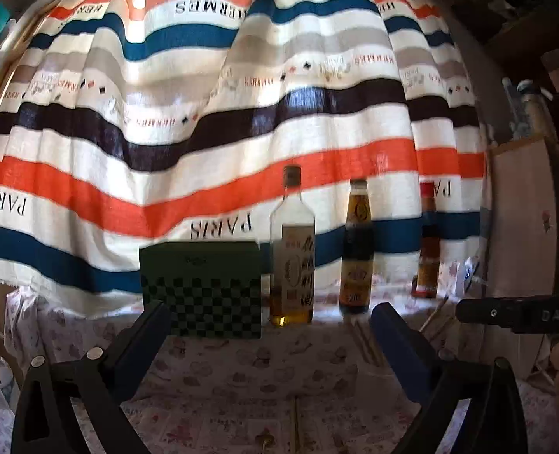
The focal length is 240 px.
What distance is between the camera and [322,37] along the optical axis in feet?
1.29

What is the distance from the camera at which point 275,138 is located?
16.09 inches

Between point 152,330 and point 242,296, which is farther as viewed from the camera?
point 242,296

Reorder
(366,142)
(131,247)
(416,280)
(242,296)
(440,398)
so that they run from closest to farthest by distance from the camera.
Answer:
(440,398) → (242,296) → (131,247) → (366,142) → (416,280)

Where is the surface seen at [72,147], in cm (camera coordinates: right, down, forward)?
(-36.6, -14.6, 28.8)

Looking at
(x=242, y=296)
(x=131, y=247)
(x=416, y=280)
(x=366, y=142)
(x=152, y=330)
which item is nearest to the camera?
(x=152, y=330)

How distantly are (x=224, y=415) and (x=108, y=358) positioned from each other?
34.7 cm

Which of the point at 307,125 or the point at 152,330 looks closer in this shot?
the point at 152,330

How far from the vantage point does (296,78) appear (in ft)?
1.28

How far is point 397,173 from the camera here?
1.219 ft

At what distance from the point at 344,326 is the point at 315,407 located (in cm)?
15.4

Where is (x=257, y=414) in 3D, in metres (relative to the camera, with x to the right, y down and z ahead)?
(-0.032, 0.303, 0.297)

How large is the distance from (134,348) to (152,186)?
387mm

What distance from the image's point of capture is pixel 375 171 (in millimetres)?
400

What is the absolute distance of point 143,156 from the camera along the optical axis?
1.304 feet

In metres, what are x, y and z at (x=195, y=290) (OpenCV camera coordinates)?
(-0.114, 0.085, 0.302)

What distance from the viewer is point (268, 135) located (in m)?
0.42

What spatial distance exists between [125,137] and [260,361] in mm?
477

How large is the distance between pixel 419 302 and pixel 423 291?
29 mm

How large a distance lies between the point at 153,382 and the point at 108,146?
1.402ft

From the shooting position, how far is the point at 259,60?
37.8cm

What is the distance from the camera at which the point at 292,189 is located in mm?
378
